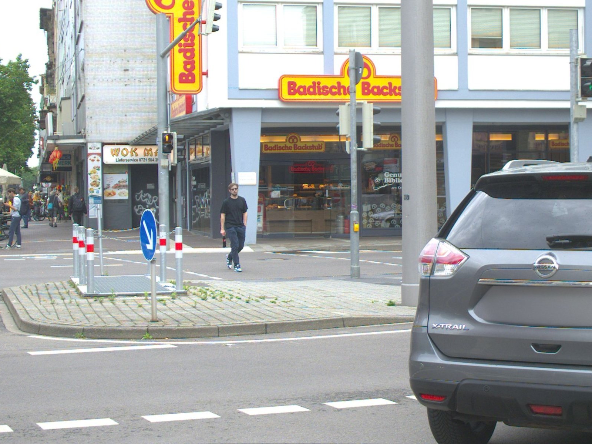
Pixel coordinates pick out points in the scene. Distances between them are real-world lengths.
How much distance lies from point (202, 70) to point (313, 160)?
4.74 meters

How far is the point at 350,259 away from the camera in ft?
92.3

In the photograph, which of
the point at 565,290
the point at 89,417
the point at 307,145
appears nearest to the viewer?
the point at 565,290

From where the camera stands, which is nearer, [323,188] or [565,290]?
[565,290]

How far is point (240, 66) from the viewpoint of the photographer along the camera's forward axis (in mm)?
34568

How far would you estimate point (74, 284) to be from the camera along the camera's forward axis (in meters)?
21.2

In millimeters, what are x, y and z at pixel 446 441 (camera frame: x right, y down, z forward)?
(823, 1195, 6953)

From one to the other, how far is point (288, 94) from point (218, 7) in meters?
4.13

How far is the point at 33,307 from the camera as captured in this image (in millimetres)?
16926

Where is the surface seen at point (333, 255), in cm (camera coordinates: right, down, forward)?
(89, 79, 3049)

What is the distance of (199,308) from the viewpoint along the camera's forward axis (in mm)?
16400

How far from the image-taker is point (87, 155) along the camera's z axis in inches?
2228

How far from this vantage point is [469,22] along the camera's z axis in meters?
35.9

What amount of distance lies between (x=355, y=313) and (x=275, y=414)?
22.7 feet

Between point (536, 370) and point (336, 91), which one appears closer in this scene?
point (536, 370)

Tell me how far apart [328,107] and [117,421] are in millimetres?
27193

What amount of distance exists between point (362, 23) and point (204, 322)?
22196 mm

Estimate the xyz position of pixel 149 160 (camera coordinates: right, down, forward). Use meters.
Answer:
(-5.61, -2.36, 48.50)

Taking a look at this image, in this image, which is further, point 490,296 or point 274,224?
point 274,224

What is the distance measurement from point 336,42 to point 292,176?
11207mm

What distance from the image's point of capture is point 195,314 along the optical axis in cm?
1543

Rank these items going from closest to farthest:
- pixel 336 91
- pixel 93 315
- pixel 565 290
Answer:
pixel 565 290
pixel 93 315
pixel 336 91

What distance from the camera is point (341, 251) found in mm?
32391
